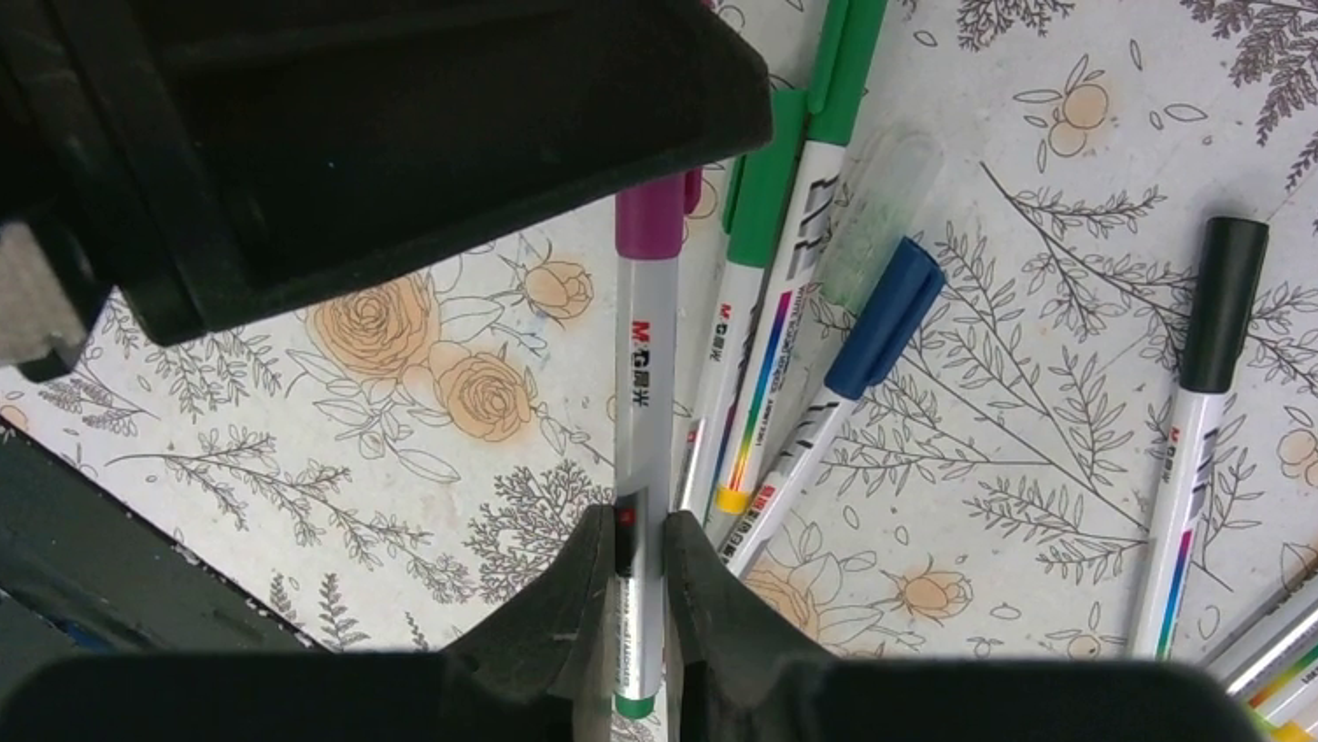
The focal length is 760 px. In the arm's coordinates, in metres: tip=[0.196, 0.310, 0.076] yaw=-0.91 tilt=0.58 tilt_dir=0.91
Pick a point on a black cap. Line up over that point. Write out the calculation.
Black cap: pixel (1236, 244)
Spot straight below the gripper: (681, 425)
Offset right in the image ≈ 0.126 m
Offset up in the image ≈ 0.050 m
Image right, in the arm's axes = (cos(yaw), sin(yaw)) = (cos(-0.91), sin(-0.91)) = (0.614, -0.790)
Image up, in the arm's axes = (-sin(yaw), cos(yaw)) = (0.790, 0.614)
Move = offset right * image right + offset up * image up = 0.126 * (0.614, -0.790) + 0.050 * (0.790, 0.614) = (0.117, -0.069) m
Goal = tip + move = (0.196, 0.310) + (0.117, -0.069) = (0.313, 0.241) m
Length of the move = sqrt(0.117^2 + (-0.069)^2) = 0.136 m
Lined up to begin with (within 0.02 m)? 0.136 >= 0.02, so no
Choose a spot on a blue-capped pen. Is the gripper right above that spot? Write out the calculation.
Blue-capped pen: pixel (910, 285)
Spot straight below the gripper: (681, 425)
Offset right in the image ≈ 0.056 m
Offset up in the image ≈ 0.040 m
Image right, in the arm's axes = (cos(yaw), sin(yaw)) = (cos(-0.91), sin(-0.91)) = (0.614, -0.790)
Image up, in the arm's axes = (-sin(yaw), cos(yaw)) = (0.790, 0.614)
Move = offset right * image right + offset up * image up = 0.056 * (0.614, -0.790) + 0.040 * (0.790, 0.614) = (0.066, -0.020) m
Goal = tip + move = (0.196, 0.310) + (0.066, -0.020) = (0.262, 0.290) m
Length of the move = sqrt(0.066^2 + (-0.020)^2) = 0.069 m
Lined up (within 0.02 m)? 0.069 >= 0.02, so no
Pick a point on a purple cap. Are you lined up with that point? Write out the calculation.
Purple cap: pixel (652, 202)
Spot straight below the gripper: (681, 425)
Offset right in the image ≈ 0.004 m
Offset up in the image ≈ 0.061 m
Image right, in the arm's axes = (cos(yaw), sin(yaw)) = (cos(-0.91), sin(-0.91)) = (0.614, -0.790)
Image up, in the arm's axes = (-sin(yaw), cos(yaw)) = (0.790, 0.614)
Move = offset right * image right + offset up * image up = 0.004 * (0.614, -0.790) + 0.061 * (0.790, 0.614) = (0.051, 0.034) m
Goal = tip + move = (0.196, 0.310) + (0.051, 0.034) = (0.247, 0.344) m
Length of the move = sqrt(0.051^2 + 0.034^2) = 0.061 m
Lined up (within 0.02 m)? 0.061 >= 0.02, so no
